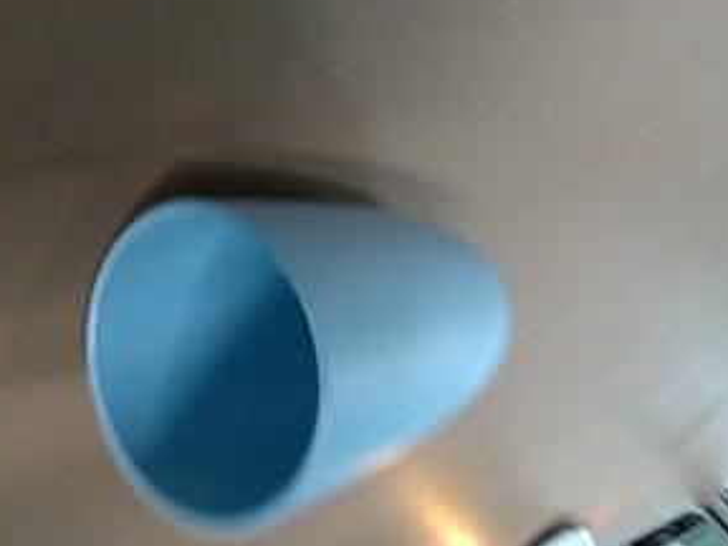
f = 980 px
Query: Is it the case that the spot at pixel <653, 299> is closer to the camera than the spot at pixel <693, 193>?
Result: no
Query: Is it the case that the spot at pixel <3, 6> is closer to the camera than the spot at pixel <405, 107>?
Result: yes
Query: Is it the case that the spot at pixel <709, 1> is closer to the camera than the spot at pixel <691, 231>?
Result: yes
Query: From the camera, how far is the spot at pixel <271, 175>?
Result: 25.7 cm
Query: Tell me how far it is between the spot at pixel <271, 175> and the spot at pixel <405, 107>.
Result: 4.3 cm
